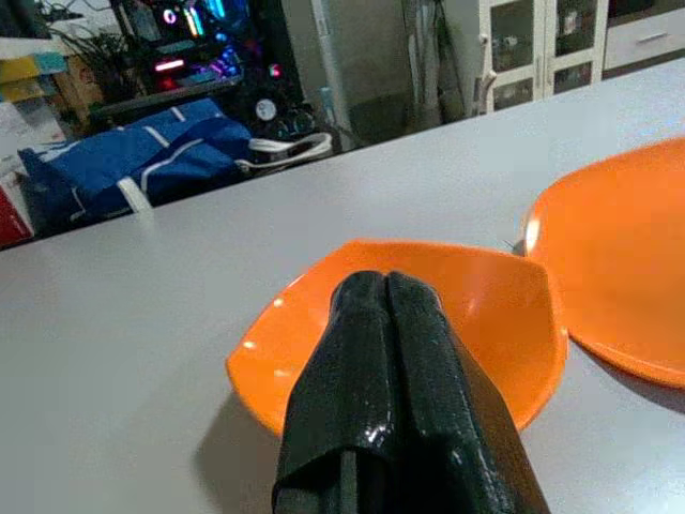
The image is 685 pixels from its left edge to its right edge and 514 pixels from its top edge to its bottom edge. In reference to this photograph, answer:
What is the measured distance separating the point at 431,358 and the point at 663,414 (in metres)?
0.236

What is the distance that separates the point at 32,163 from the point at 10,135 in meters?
0.107

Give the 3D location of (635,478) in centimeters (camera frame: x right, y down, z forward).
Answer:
(13.7, 10.4, 20.7)

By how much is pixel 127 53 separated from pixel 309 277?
1.103 m

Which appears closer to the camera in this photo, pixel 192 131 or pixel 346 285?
pixel 346 285

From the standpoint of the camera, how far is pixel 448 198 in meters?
0.519

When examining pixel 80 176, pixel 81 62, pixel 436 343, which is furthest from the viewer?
pixel 81 62

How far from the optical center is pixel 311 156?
2.709 ft

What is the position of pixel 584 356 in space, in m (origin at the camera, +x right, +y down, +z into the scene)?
(0.149, 0.061, 0.272)

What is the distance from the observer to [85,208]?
74.0cm

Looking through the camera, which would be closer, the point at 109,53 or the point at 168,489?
the point at 168,489

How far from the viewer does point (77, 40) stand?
3.548ft

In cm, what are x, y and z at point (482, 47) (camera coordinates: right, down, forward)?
(30.9, -48.3, 99.1)

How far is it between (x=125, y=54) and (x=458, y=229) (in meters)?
1.088

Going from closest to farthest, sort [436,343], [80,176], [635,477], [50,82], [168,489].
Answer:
[436,343] → [635,477] → [168,489] → [80,176] → [50,82]

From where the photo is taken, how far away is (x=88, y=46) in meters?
1.107

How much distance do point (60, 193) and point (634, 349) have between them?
2.697 ft

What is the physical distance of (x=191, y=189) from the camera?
775 mm

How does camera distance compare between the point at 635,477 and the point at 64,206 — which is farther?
the point at 64,206

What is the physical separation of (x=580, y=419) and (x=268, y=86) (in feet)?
3.197

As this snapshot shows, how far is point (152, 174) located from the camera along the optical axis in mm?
723

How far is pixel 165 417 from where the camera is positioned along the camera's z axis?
30.7 centimetres

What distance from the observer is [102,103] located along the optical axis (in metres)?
1.119
